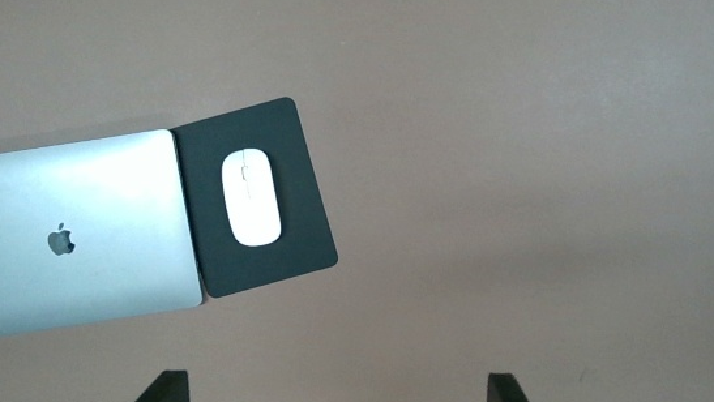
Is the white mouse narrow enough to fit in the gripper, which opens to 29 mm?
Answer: Nope
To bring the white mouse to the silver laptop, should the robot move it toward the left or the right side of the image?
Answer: Left
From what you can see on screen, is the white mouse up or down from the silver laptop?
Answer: Up
